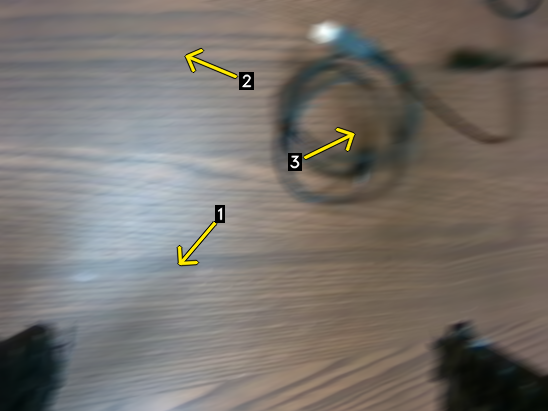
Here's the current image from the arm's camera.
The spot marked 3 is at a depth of 35.7 centimetres.
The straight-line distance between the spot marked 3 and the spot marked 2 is 15.6 centimetres.
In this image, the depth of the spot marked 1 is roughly 27.4 centimetres.
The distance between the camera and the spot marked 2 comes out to 28.9 centimetres.
